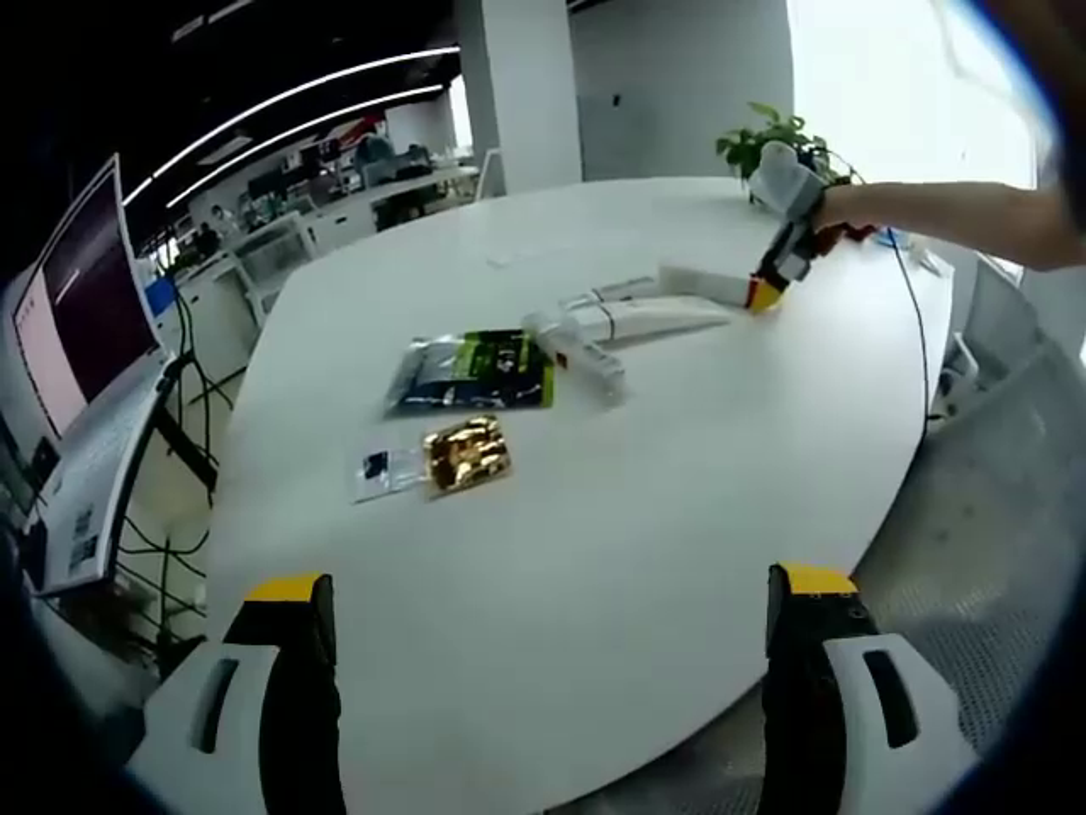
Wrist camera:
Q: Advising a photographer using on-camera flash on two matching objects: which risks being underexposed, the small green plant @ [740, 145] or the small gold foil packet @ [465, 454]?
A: the small green plant
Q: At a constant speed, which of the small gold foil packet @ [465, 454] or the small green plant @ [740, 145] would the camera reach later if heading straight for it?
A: the small green plant
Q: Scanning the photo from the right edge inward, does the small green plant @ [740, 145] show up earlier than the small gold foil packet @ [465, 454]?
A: yes
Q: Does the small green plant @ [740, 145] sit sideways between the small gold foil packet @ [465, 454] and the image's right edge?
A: yes
